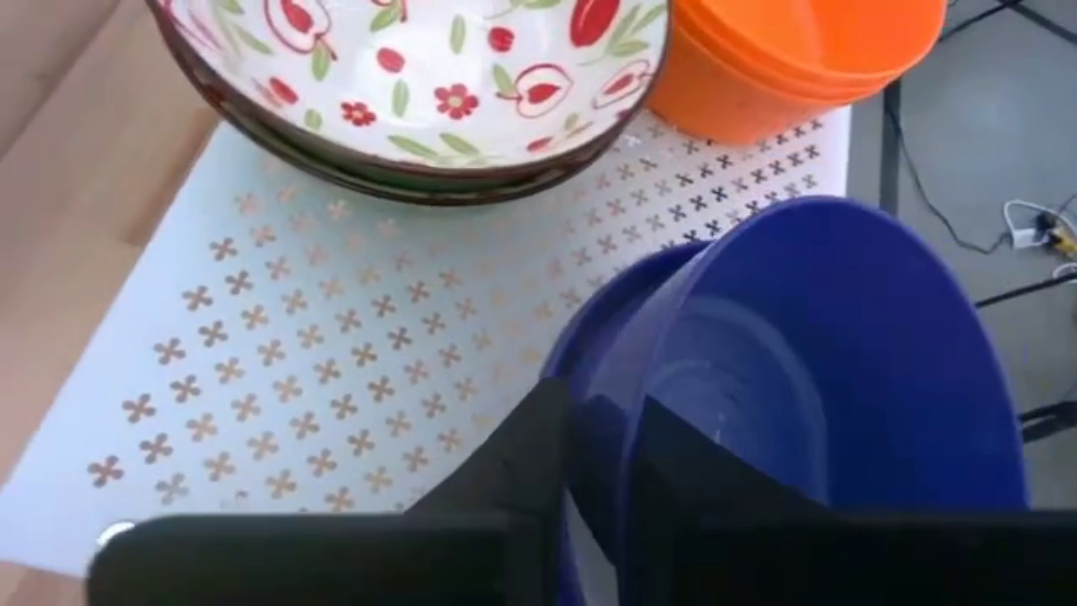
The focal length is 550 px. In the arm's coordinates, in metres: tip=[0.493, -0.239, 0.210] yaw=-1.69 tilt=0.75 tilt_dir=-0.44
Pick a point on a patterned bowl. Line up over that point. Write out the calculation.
Patterned bowl: at (387, 95)
Where the gripper would land: (510, 437)
Gap right in the image ≈ -0.047 m
Gap up in the image ≈ 0.104 m
Image right, in the arm's axes = (cos(yaw), sin(yaw)) = (cos(-1.69), sin(-1.69)) = (-0.119, -0.993)
Image up, in the arm's axes = (-sin(yaw), cos(yaw)) = (0.993, -0.119)
Move = gap right × image right + gap up × image up = -0.047 × (-0.119, -0.993) + 0.104 × (0.993, -0.119) = (0.109, 0.034) m
Goal = tip + move = (0.493, -0.239) + (0.109, 0.034) = (0.602, -0.205) m
Length of the move = √(0.109² + 0.034²) = 0.114 m
Already lined up (within 0.02 m)? 0.114 ≥ 0.02, so no
